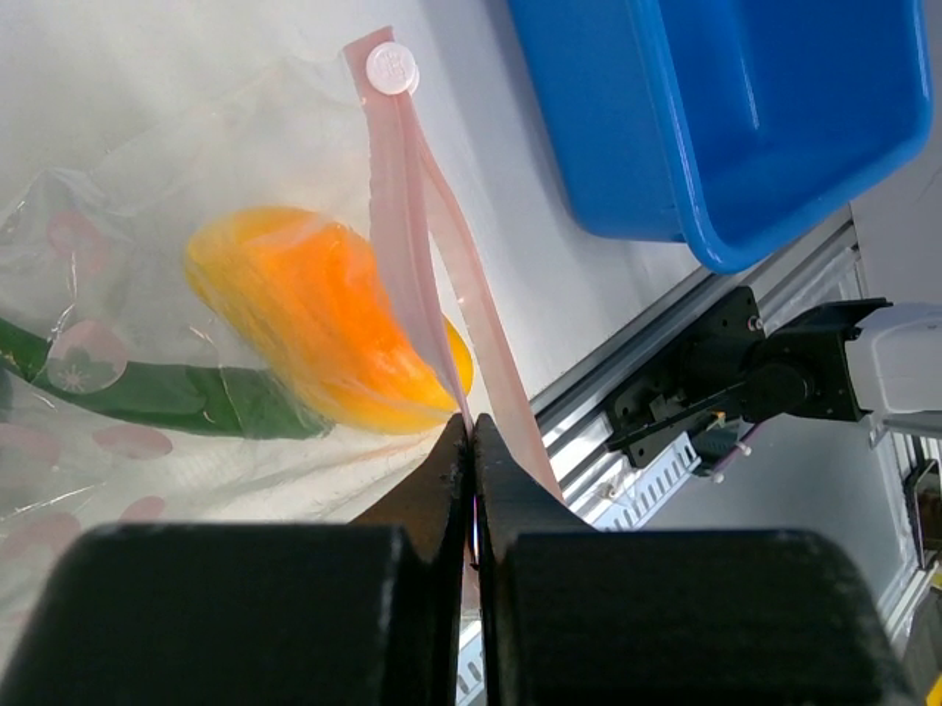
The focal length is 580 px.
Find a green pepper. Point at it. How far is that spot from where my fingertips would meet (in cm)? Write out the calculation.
Where the fingertips would meet: at (468, 426), depth ≈ 14.9 cm
Green pepper: at (184, 397), depth ≈ 28.7 cm
Forward = object depth - fingertip depth = 28.7 - 14.9 = 13.8 cm
Right of the fingertips ≈ -14.4 cm
Down from the fingertips ≈ 0.3 cm
Distance = sqrt(forward^2 + right^2 + down^2) = sqrt(13.8^2 + (-14.4)^2 + 0.3^2) = 19.9 cm
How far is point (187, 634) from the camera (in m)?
0.03
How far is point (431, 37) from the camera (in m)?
0.35
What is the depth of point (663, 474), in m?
0.49
